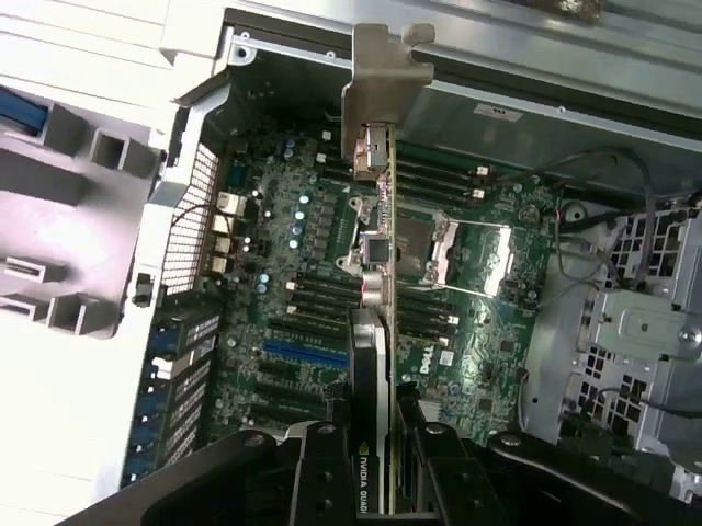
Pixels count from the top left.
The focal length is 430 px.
Input: Does the camera see the gpu located at 378,363 from a shorter distance than the spot at 589,79?
Output: Yes.
Input: Camera-to-spot at 237,423 range (cm)?
Output: Approximately 39.8 cm.
Input: What's the camera's distance to the spot at 185,444 (cm)?
Output: Approximately 36.0 cm.
Input: What is the true 3D distance from the gpu located at 378,363 to the green board located at 297,275 (cm)?
Output: Approximately 25.2 cm.
Input: Based on this photo, what's the distance between the spot at 589,79 and the spot at 665,49 (cm)?
Output: Approximately 8.7 cm.
Input: what's the real distance the spot at 127,24 to the spot at 548,415
Use cm.
Output: Approximately 55.6 cm.
Input: Depth reading at the spot at 127,24 (cm)?
Output: Approximately 40.6 cm.
